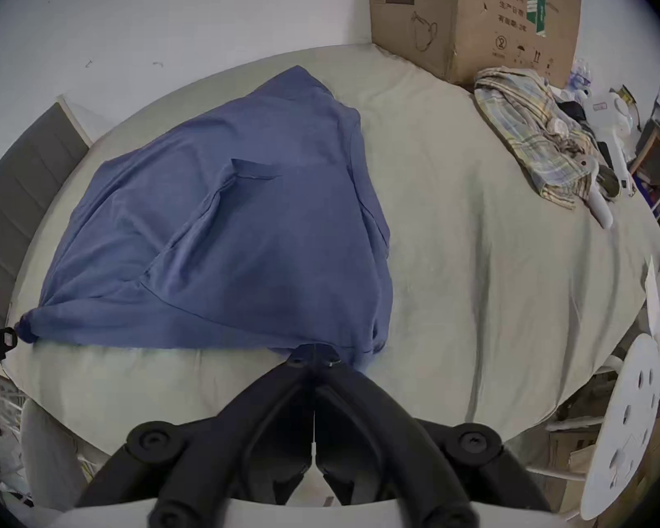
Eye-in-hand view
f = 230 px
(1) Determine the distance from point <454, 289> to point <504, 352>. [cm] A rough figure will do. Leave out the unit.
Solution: 7
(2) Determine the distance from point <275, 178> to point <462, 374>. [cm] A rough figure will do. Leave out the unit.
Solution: 25
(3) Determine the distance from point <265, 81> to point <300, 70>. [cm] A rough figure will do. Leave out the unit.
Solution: 18
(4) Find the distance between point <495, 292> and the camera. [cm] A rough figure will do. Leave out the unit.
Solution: 17
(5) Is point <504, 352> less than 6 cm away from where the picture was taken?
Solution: no
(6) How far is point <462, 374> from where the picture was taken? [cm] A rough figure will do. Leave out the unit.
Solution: 14
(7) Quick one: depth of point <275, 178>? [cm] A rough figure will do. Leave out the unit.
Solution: 23
